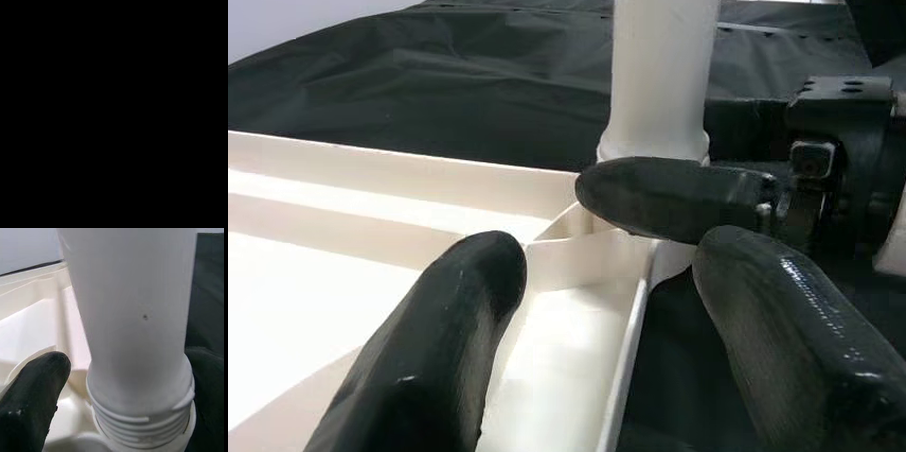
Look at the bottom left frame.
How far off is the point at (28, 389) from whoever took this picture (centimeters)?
I'd estimate 6.1 cm.

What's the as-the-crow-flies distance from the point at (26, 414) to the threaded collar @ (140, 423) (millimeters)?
It's about 35 mm.

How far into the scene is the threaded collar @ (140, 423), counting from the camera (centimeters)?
6.1 cm.

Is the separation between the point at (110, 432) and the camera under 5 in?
yes

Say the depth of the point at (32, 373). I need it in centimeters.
The depth is 6.9 cm.

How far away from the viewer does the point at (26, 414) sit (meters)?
Somewhere near 0.056 m.

